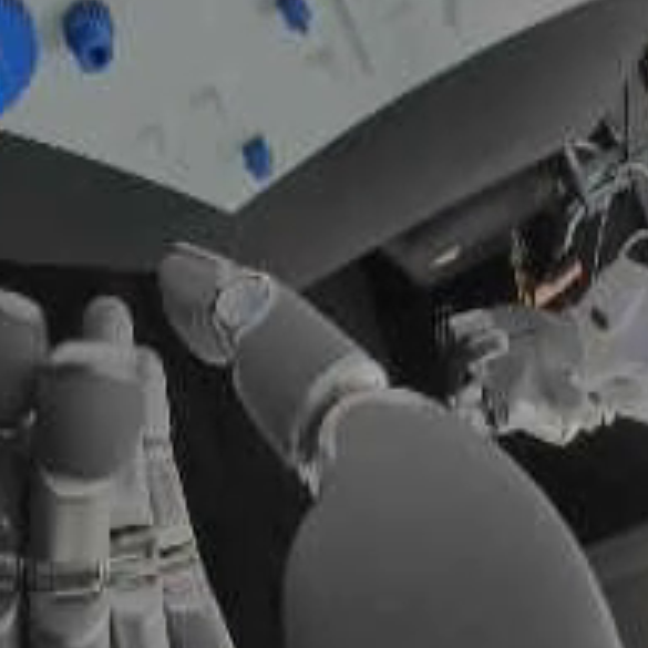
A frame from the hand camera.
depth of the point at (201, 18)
20.8 cm
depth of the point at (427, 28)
28.9 cm
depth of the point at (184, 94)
25.2 cm
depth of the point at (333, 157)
44.3 cm
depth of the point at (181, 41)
21.5 cm
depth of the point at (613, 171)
122.8 cm
